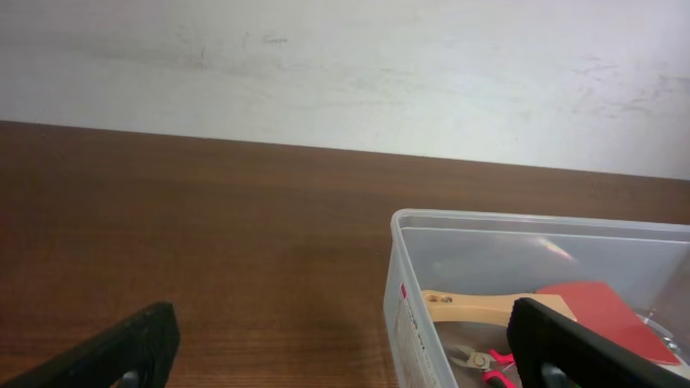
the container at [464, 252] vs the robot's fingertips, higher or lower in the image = higher
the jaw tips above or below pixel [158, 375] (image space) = above
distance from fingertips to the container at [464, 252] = 23 cm
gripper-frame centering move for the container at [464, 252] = right: 10 cm; down: 11 cm
